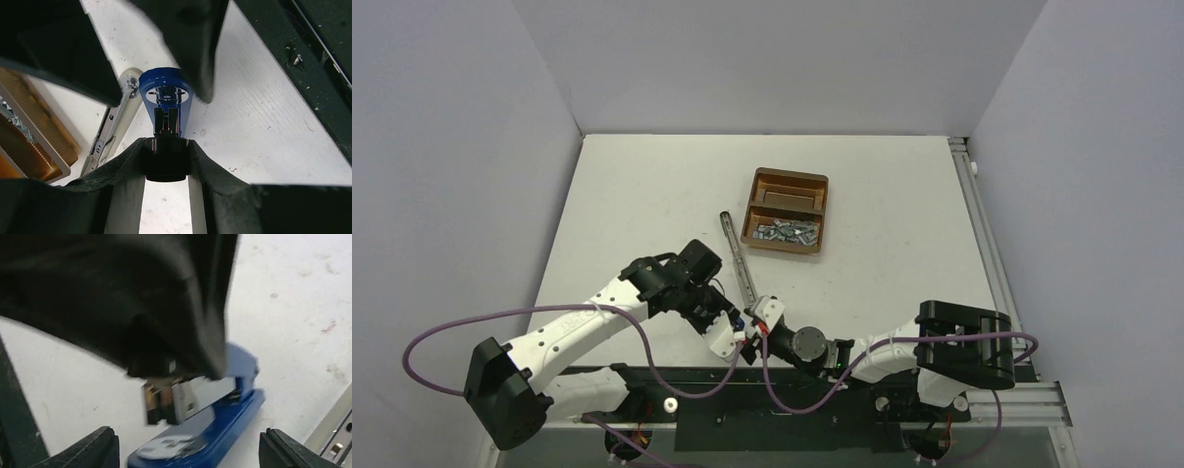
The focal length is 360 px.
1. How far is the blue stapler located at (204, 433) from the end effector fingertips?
roughly 1.3 cm
